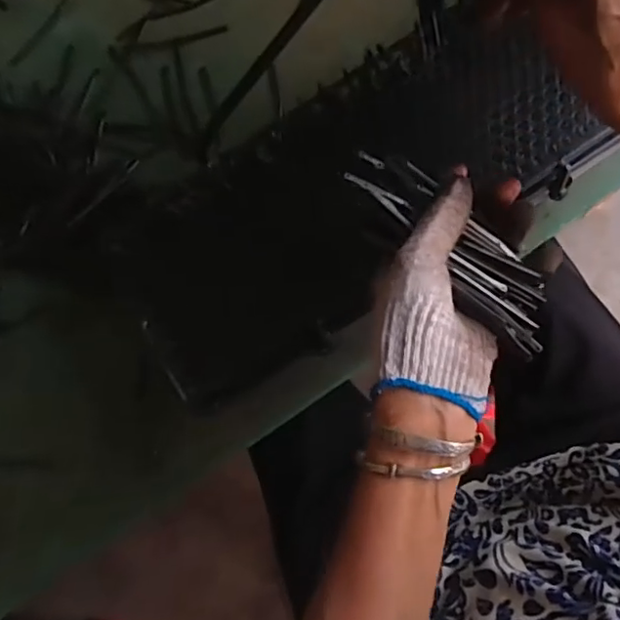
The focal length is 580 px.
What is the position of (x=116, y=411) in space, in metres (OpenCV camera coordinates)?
(-0.149, 0.081, 0.514)

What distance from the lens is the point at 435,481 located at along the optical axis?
0.288 meters

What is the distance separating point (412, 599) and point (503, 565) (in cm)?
12.1

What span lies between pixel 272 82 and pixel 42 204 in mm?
220

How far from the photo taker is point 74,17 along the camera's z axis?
0.572 metres

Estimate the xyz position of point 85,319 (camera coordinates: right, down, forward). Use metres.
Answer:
(-0.176, 0.006, 0.522)

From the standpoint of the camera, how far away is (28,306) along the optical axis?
1.773 ft

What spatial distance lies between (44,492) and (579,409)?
45.4 centimetres

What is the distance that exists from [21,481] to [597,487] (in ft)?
1.530

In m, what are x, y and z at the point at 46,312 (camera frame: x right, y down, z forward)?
(-0.211, 0.001, 0.537)

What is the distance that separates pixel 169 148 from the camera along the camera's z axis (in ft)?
1.712

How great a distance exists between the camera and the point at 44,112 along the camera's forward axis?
1.817 ft

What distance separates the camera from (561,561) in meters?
0.364

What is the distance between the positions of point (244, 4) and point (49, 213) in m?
0.248

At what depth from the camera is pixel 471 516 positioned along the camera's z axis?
1.578ft

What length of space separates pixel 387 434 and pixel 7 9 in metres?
0.551

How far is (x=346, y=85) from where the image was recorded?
41.0 centimetres

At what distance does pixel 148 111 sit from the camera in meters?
0.548
